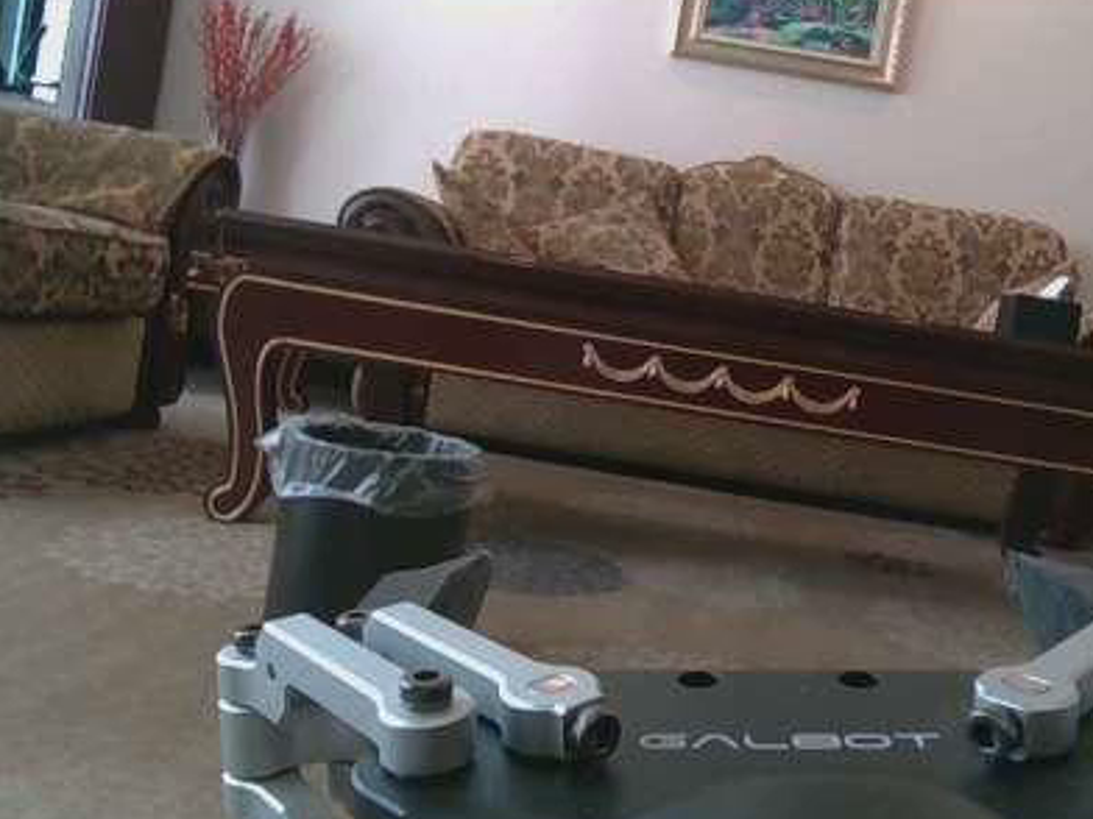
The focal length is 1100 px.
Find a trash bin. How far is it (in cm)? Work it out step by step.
Pixel: (372, 497)
Edges: (281, 517), (468, 514)
Apparent span = √((468 - 281)² + (517 - 514)²) = 187 px
True span ≈ 20.0 cm
Distance from the camera = focal length · true span / apparent span = 1100 · 20.0 / 187 = 117.6 cm
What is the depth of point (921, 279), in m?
3.498
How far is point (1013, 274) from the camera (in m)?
3.415
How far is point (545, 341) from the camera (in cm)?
178.5
